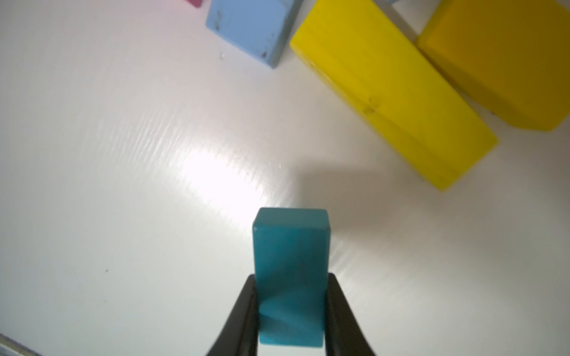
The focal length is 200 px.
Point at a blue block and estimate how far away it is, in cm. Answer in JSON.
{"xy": [291, 233], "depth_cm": 7.5}
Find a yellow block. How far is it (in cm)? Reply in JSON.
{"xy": [347, 40], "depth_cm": 7.7}
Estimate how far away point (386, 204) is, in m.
0.107
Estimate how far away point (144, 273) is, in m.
0.128
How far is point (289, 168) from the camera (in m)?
0.104
